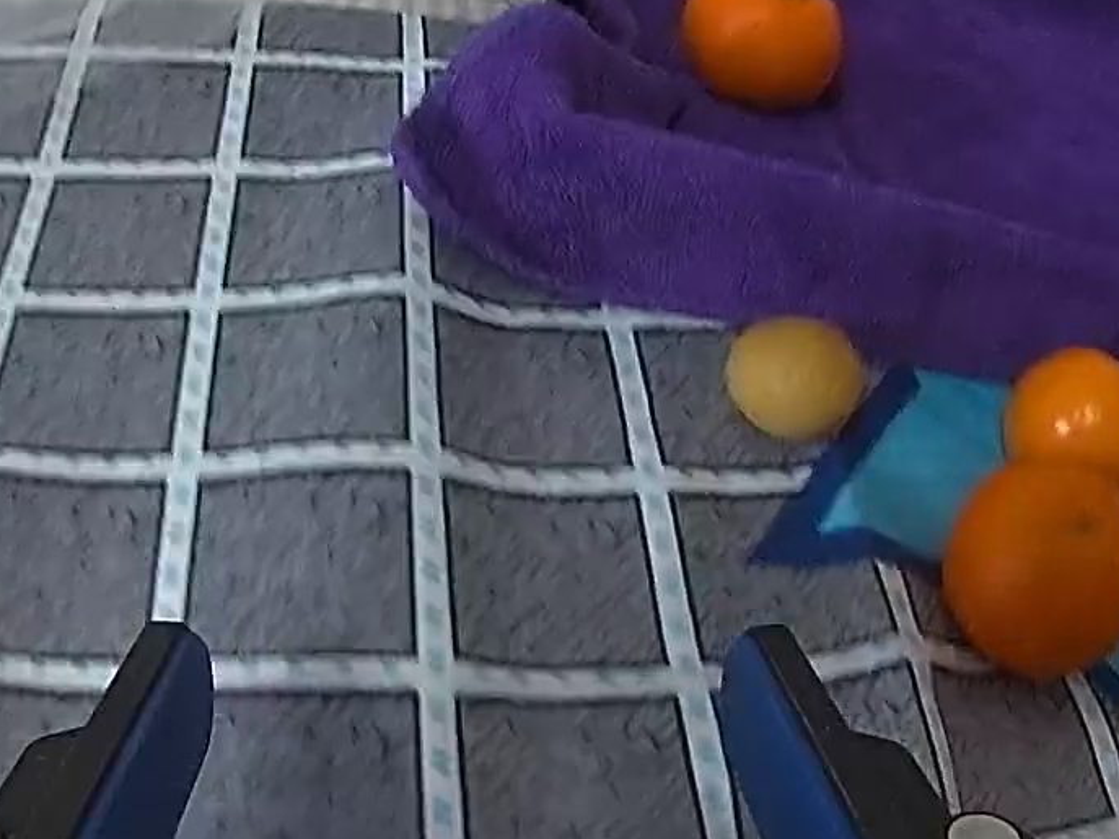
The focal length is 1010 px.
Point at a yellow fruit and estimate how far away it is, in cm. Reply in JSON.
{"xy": [795, 375], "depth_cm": 17.6}
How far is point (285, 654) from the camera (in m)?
0.149
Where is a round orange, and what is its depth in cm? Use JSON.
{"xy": [1049, 566], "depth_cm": 14.7}
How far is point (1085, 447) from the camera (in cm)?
16.8
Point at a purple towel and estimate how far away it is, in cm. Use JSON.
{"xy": [1013, 176], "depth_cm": 25.1}
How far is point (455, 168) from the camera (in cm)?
20.4
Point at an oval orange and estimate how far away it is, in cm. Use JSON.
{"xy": [1075, 404], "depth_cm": 17.0}
